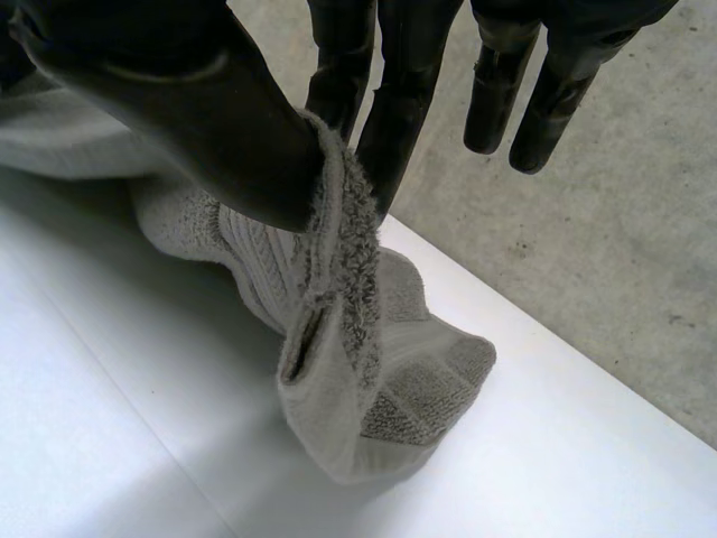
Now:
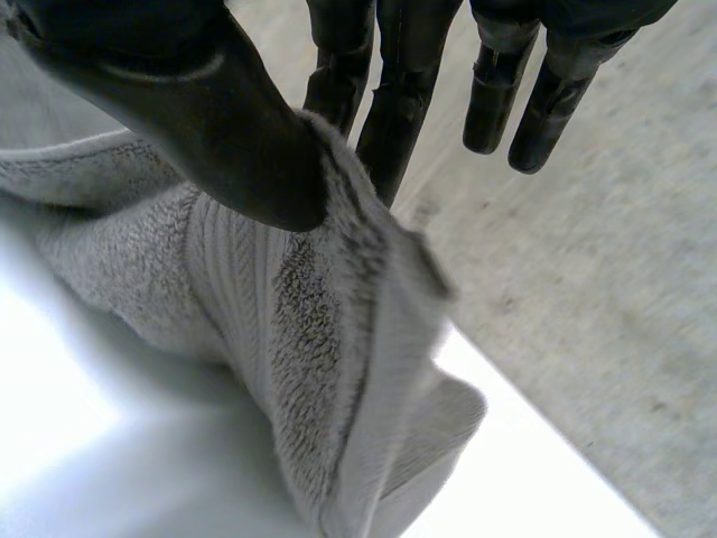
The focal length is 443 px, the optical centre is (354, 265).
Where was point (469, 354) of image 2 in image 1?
[495, 300]
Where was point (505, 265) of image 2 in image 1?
[516, 212]
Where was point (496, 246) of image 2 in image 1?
[505, 196]
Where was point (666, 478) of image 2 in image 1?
[688, 380]
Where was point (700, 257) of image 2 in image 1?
[697, 176]
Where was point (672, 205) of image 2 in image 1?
[665, 131]
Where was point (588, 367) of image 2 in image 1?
[605, 293]
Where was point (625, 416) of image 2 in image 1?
[645, 332]
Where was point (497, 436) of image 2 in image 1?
[531, 368]
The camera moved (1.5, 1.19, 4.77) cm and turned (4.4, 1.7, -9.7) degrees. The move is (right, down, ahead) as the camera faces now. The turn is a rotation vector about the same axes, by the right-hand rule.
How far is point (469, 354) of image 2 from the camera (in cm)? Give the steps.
Same point in image 1: (495, 300)
Lens distortion: small
With the camera's turn undone = (495, 300) rotated by (-4.4, -1.7, 9.7) degrees = (471, 356)
Parallax in x = 471 - 469 = 2 px, too small to triangulate
Estimated depth ≈ 56.6 cm
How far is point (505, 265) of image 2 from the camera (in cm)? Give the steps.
Same point in image 1: (516, 212)
Lens distortion: small
With the camera's turn undone = (516, 212) rotated by (-4.4, -1.7, 9.7) degrees = (504, 273)
Parallax in y = 273 - 265 = 8 px, too small to triangulate
Estimated depth ≈ 59.0 cm
